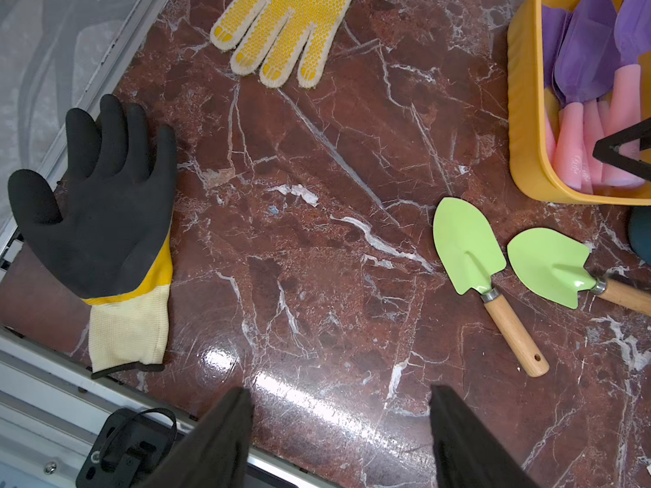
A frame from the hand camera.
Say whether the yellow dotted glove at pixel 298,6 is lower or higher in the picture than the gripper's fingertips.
Higher.

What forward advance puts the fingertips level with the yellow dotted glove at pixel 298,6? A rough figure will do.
13 inches.

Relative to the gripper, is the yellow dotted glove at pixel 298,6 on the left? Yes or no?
Yes.

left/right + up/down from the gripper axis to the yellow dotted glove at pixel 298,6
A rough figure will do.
2 inches left, then 6 inches up.

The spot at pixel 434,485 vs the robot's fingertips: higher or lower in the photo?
Lower.

